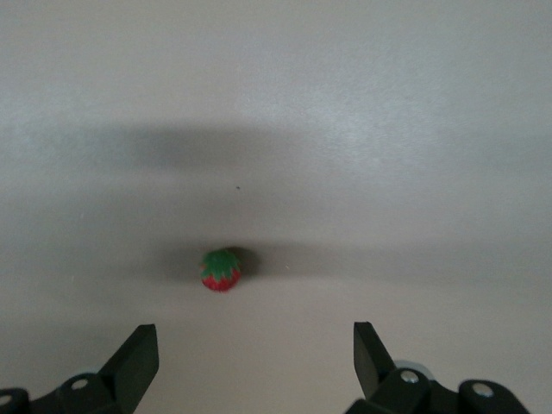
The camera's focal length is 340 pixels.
Compute the depth of the point at x=363, y=86 in camera coordinates. No need to be exact.
0.23 meters
In this image, which is closer: the point at x=407, y=100 or the point at x=115, y=361?
the point at x=115, y=361
Of the point at x=416, y=109 and the point at x=279, y=358, which sits deeper in the scene?
the point at x=279, y=358
Please verify whether the lens is less than 0.1 meters from the point at x=195, y=180. Return a boolean.
false
The point at x=407, y=100 is how far from the point at x=115, y=361? No need to be exact.
0.23 meters
